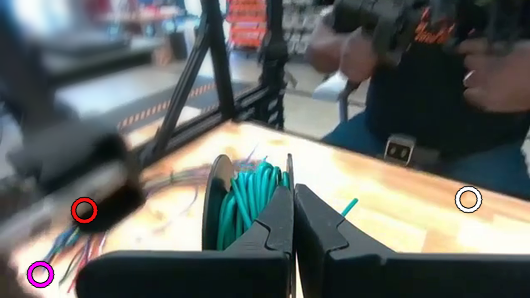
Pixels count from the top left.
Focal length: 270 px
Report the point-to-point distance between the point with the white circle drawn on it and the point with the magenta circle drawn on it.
About 63.0 cm.

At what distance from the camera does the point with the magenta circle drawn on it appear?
Its depth is about 36.0 cm.

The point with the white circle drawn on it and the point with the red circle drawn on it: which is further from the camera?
The more distant is the point with the white circle drawn on it.

